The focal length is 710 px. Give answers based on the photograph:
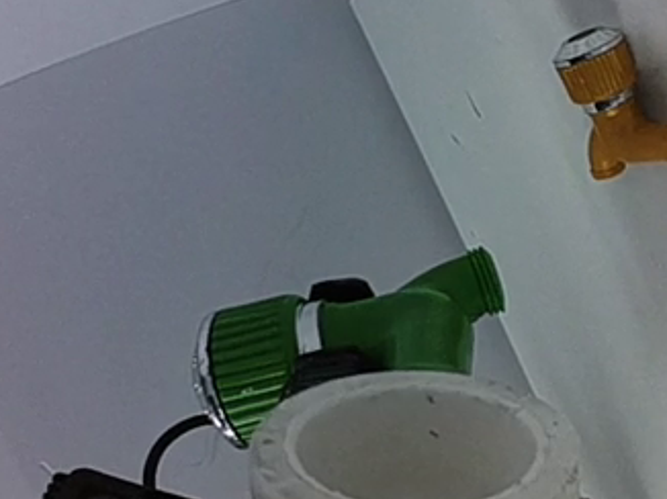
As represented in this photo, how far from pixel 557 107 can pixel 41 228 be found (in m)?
0.487

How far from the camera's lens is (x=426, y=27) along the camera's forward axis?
21.61 inches

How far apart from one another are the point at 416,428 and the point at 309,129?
63.6cm

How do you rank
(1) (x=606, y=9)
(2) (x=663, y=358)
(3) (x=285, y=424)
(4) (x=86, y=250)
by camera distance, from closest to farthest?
(3) (x=285, y=424), (1) (x=606, y=9), (2) (x=663, y=358), (4) (x=86, y=250)

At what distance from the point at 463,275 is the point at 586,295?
32.2 centimetres

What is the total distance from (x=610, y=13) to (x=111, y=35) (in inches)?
20.33

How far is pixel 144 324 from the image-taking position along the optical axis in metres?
0.646

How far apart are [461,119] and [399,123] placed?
15.3 cm

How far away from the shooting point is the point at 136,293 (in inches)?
25.58

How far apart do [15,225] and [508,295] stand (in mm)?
472

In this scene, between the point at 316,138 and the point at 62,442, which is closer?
the point at 62,442

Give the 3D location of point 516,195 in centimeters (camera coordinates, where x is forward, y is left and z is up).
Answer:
(52.1, -13.9, 4.1)

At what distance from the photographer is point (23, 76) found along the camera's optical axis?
26.33 inches

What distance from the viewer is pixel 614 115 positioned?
0.328m

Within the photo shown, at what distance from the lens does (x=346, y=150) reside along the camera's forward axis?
0.699 meters

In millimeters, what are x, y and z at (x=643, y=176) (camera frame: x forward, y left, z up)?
(362, -171, 39)

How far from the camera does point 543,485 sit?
0.217 feet

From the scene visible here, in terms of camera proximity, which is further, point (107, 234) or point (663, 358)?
point (107, 234)

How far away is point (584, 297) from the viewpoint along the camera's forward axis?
48.6cm

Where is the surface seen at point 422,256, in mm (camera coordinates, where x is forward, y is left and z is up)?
(688, -87, -7)

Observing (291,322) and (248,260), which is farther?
(248,260)

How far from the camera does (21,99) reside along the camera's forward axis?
66.5 cm

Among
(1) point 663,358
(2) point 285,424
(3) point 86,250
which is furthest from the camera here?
(3) point 86,250
